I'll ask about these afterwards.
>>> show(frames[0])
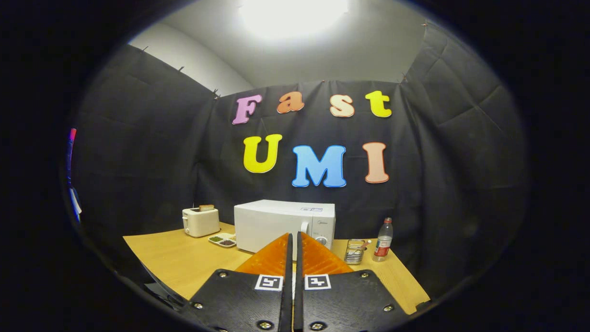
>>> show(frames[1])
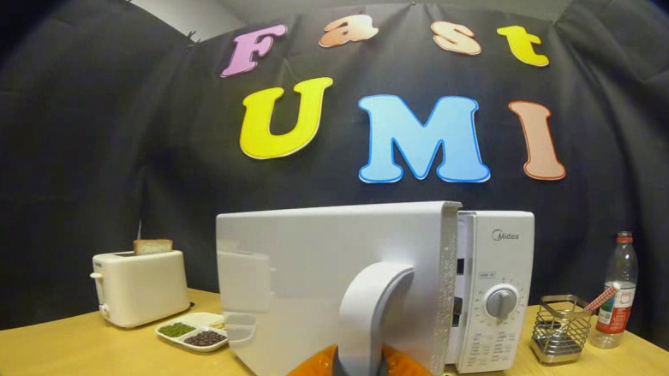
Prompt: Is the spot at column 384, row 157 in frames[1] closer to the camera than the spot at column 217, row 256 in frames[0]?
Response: No

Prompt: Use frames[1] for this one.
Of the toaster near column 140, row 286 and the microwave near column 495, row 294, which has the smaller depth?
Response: The microwave

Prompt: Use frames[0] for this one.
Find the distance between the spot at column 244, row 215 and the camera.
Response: 56.0 cm

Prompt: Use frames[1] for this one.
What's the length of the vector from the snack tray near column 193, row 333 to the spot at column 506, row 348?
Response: 48.9 cm

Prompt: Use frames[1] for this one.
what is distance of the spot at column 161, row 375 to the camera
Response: 24.0 cm

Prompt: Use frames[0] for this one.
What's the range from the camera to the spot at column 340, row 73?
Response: 213.7 cm

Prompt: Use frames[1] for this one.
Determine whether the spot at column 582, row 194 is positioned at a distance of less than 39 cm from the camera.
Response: No

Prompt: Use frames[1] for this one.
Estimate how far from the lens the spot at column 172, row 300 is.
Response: 50.6 cm

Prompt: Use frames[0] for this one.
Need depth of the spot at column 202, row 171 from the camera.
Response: 117.4 cm

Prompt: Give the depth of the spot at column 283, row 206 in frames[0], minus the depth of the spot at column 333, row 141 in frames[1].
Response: -15.1 cm

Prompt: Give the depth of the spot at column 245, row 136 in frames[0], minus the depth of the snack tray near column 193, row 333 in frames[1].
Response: 78.3 cm

